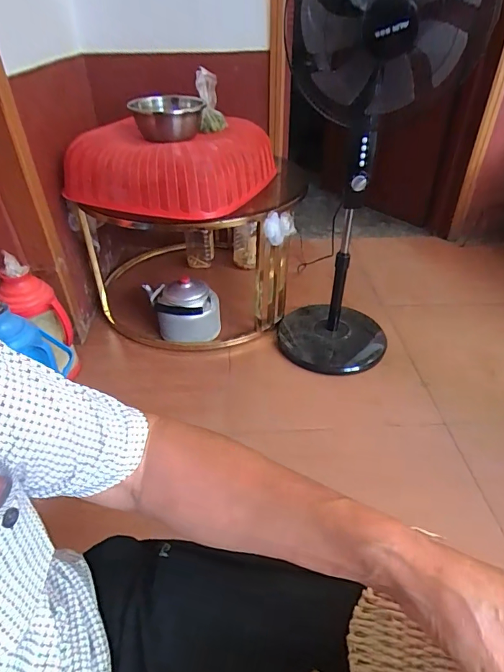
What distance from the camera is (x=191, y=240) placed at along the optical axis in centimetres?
177.0

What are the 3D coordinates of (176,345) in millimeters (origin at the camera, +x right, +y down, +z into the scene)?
(-245, 31, 1351)

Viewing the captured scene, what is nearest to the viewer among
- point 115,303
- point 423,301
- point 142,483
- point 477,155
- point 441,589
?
point 441,589

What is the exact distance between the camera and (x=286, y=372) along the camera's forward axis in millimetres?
1292

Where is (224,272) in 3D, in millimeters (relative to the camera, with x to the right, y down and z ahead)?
(-115, -265, 1740)

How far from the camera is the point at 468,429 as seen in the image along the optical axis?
1169 mm

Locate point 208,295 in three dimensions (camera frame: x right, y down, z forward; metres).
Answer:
(-0.138, -0.129, 1.328)

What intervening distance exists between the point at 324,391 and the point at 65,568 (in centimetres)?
91.7

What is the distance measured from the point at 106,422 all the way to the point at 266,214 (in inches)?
37.01

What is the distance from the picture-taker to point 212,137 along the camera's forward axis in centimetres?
116.4

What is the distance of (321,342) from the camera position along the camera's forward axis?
1.356m

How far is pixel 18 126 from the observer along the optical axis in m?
0.957

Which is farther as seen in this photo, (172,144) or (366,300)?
(366,300)

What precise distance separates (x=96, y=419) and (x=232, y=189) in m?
0.945

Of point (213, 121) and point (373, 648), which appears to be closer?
point (373, 648)

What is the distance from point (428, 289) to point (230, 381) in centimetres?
92.6

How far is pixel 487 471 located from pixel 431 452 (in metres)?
0.145

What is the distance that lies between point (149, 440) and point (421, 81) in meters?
0.908

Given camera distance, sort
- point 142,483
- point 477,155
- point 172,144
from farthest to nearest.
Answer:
1. point 477,155
2. point 172,144
3. point 142,483

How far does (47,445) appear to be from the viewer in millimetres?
298

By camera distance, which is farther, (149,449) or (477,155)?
(477,155)

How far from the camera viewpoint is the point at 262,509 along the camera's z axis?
32.2cm

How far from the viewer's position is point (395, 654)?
1.100 feet
